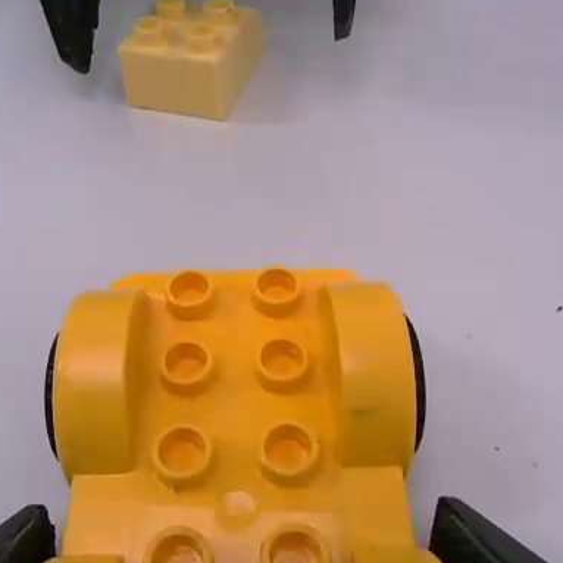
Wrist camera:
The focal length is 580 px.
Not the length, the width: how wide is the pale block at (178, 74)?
4.5 centimeters
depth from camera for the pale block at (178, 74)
17.2 centimeters
